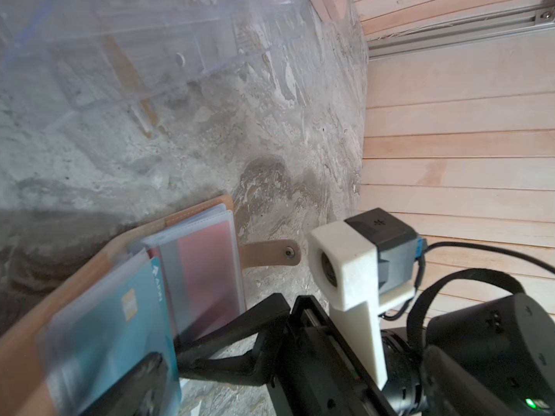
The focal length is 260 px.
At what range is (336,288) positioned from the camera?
0.112 meters

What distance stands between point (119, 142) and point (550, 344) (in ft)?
0.849

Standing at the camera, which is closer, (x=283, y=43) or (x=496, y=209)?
(x=283, y=43)

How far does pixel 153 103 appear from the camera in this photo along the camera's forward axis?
0.145 meters

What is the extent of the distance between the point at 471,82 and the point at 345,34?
1.182 ft

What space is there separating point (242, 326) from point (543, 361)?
166mm

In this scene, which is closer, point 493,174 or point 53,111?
point 53,111

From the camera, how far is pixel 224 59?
0.189 meters

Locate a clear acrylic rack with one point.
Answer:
(128, 55)

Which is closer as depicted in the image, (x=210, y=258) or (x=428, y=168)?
(x=210, y=258)

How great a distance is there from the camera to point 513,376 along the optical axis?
130 millimetres

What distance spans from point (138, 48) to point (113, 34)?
0.012 metres

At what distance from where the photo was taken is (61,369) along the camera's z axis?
9.2 centimetres

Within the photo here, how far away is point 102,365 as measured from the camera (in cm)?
10.4

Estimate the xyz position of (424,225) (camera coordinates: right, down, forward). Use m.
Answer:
(0.377, 0.042, 0.645)

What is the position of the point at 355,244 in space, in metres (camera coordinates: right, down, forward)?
(0.035, 0.015, 0.114)

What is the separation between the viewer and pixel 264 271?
0.258 m

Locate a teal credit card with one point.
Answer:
(108,325)

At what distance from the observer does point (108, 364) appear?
0.106m
